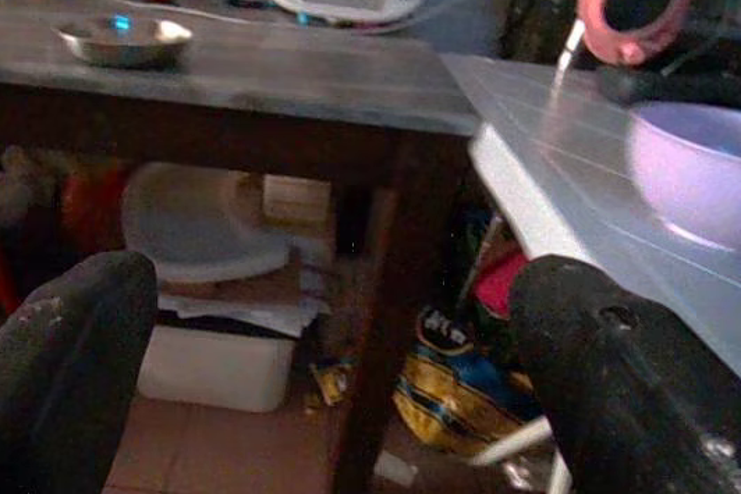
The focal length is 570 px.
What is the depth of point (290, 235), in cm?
108.2
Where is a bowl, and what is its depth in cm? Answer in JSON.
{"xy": [135, 49], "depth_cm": 53.7}
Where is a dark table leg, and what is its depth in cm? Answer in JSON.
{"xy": [432, 162], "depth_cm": 55.6}
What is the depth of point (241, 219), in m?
1.106
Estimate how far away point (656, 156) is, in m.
0.332
